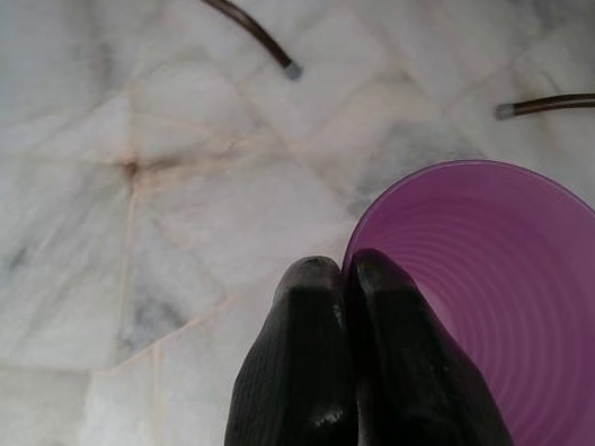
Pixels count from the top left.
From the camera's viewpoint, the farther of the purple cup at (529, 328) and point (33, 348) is point (33, 348).
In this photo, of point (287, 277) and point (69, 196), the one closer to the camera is point (287, 277).
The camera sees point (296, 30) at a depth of 84.2 cm.
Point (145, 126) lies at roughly 77.1 cm from the camera.
